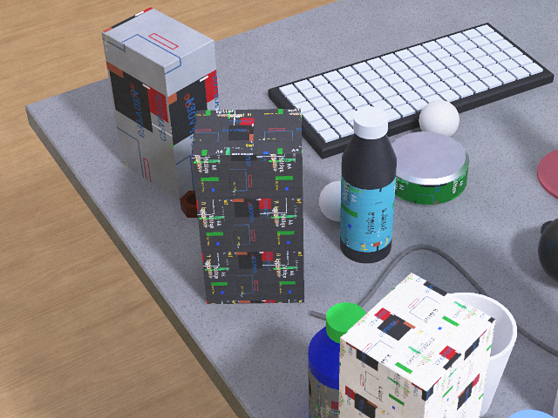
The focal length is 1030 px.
Operator: Quick question, how long is the box at [159, 94]? Round it. Say it as you would aloud.
Robot: nineteen centimetres
Operator: Please identify which of the bottle at [368, 189] and the keyboard is nearest the camera.
Robot: the bottle
Operator: To pick up the bottle at [368, 189], how wide is it across? Round it. Say it as you would aloud.
Robot: five centimetres
Operator: How wide does the ball at [439, 117] measure? Round it. Say it as you would aloud.
Robot: four centimetres
